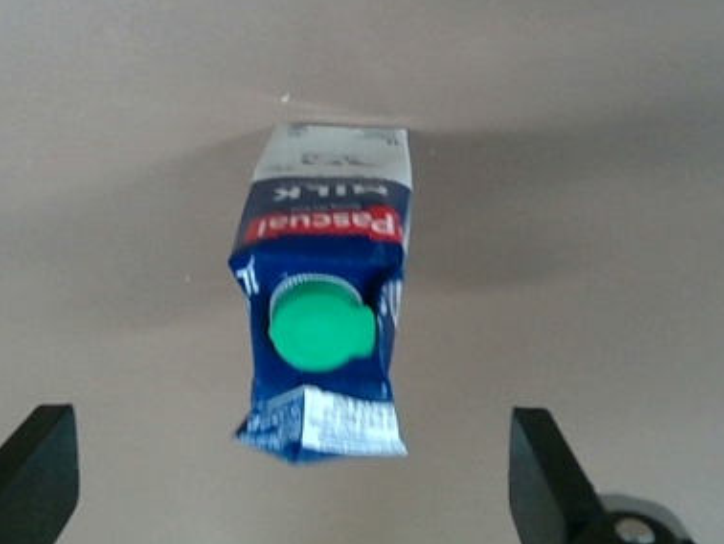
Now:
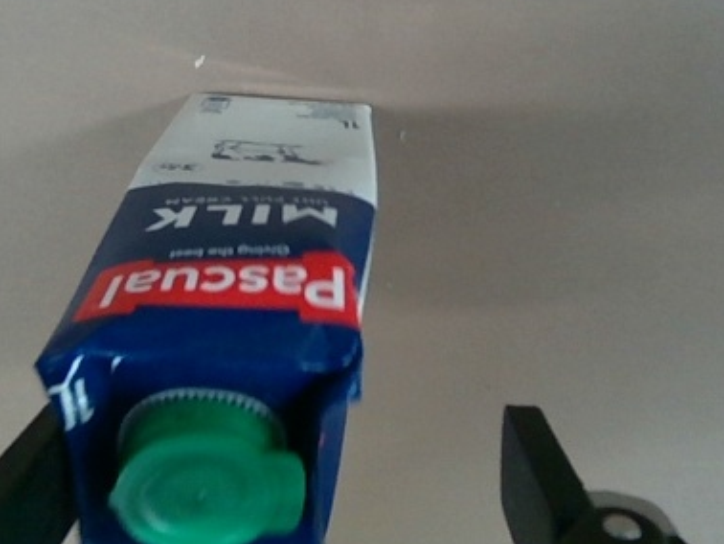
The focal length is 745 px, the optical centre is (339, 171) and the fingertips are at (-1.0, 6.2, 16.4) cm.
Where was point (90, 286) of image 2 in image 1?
[248, 225]
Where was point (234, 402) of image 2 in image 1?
[333, 281]
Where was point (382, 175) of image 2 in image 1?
[415, 175]
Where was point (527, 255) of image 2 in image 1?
[524, 243]
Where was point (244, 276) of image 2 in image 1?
[335, 218]
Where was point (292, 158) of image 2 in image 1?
[354, 162]
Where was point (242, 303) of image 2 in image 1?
[336, 232]
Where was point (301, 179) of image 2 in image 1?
[362, 173]
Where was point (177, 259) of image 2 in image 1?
[295, 211]
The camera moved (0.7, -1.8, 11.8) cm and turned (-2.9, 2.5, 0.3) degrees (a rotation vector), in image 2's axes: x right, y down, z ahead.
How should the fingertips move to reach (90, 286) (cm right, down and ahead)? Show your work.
Match in image 1: (248, 225)
Lens distortion: small
Corrected for the turn = (248, 225) rotated by (2.9, -2.5, -0.3) degrees = (215, 188)
Parallax in x = 215 - 90 = 125 px
Pixels from centre = 215 - 339 = -124 px
Depth = (focal length × move right - pixels from centre × move ahead) / parallax = (745 × 0.7 - (-124) × 11.8) / 125 = (521.5 - (-1463.2)) / 125 = 1984.7 / 125 = 15.9 cm
Right of the camera = (x - centre x) × depth / focal length = (90 - 339) × 15.9 / 745 = -5.3 cm
Down from the camera = (y - centre y) × depth / focal length = (286 - 171) × 15.9 / 745 = 2.5 cm
From the fingertips = (right, down, depth) - fingertips = (-5.3, 2.5, 15.9) - (-1.0, 6.2, 16.4) = (-4.3, -3.7, -0.5) cm
Between the fingers? no
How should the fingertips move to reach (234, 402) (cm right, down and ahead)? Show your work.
Match in image 1: (333, 281)
Lens distortion: small
Corrected for the turn = (333, 281) rotated by (2.9, -2.5, -0.3) degrees = (301, 243)
Parallax in y = 243 - 402 = -159 px
Pixels from centre = 243 - 171 = 72 px
Depth = (focal length × move down - pixels from centre × move ahead) / parallax = (745 × (-1.8) - 72 × 11.8) / (-159) = (-1341 - 849.6) / (-159) = -2190.6 / (-159) = 13.8 cm
Right of the camera = (x - centre x) × depth / focal length = (234 - 339) × 13.8 / 745 = -1.9 cm
Down from the camera = (y - centre y) × depth / focal length = (402 - 171) × 13.8 / 745 = 4.3 cm
From the fingertips = (right, down, depth) - fingertips = (-1.9, 4.3, 13.8) - (-1.0, 6.2, 16.4) = (-0.9, -1.9, -2.6) cm
Between the fingers? no
